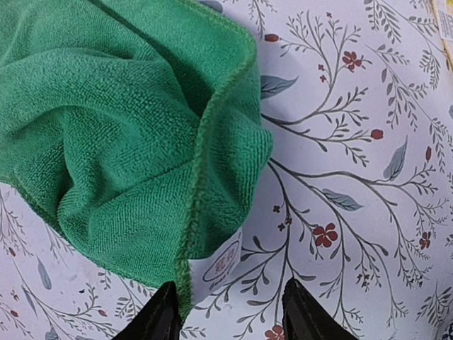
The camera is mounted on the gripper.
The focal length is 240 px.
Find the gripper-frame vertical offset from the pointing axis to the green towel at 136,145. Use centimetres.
Move 5.5 cm up.
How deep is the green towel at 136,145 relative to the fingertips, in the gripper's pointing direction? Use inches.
1.1 in or so.
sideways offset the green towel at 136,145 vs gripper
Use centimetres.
Roughly 3.9 cm left.
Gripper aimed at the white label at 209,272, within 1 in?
Yes.
